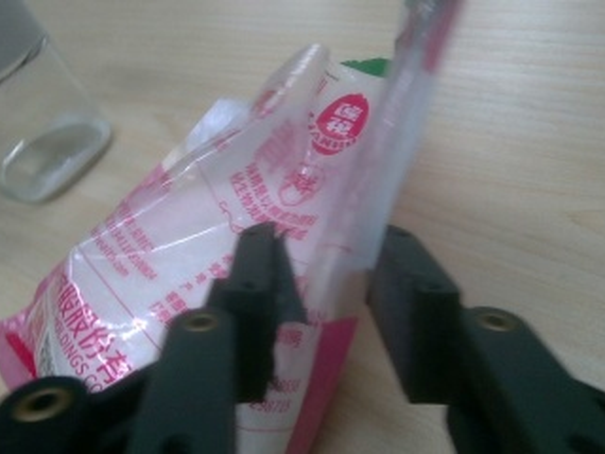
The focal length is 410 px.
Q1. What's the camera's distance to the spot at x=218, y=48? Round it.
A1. 0.30 m

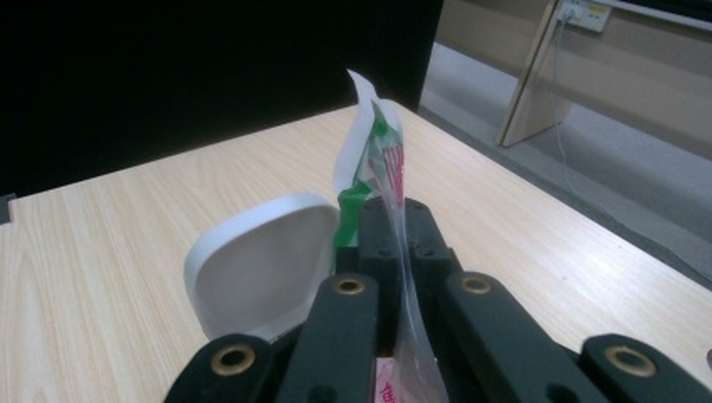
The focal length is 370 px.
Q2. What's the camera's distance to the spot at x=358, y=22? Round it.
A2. 0.86 m

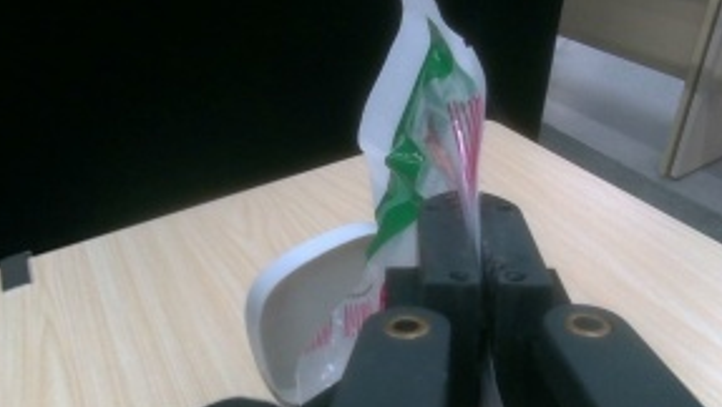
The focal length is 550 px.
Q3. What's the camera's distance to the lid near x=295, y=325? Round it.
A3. 0.23 m

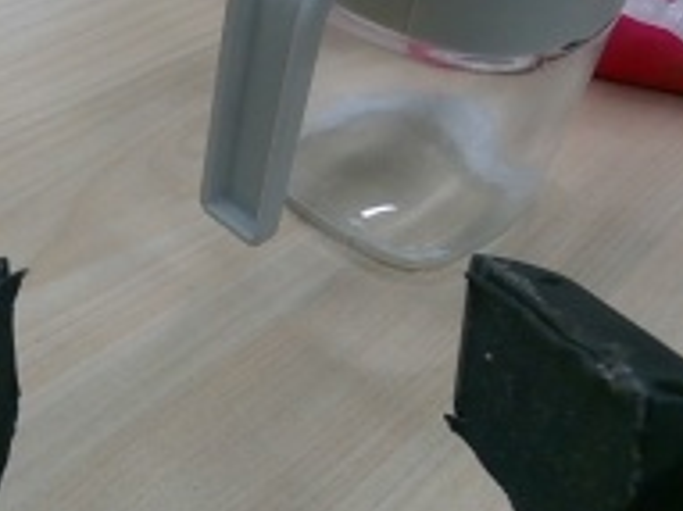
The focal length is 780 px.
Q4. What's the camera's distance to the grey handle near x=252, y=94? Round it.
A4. 0.17 m

